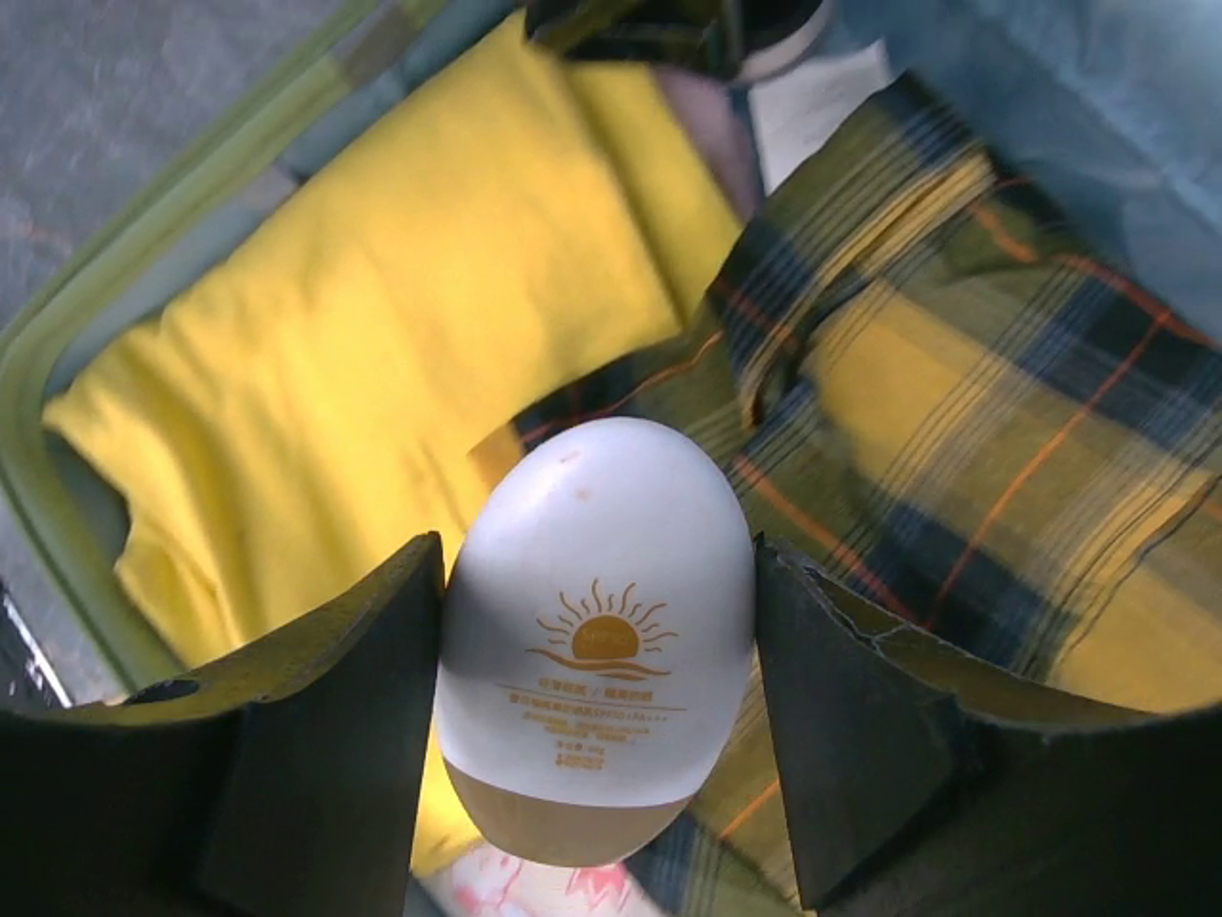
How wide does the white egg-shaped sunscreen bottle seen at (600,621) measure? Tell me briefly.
5.7cm wide.
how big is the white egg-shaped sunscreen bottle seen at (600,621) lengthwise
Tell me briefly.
Somewhere around 8.4cm.
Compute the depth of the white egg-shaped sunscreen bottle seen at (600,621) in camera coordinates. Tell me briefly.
Depth: 12.6cm.
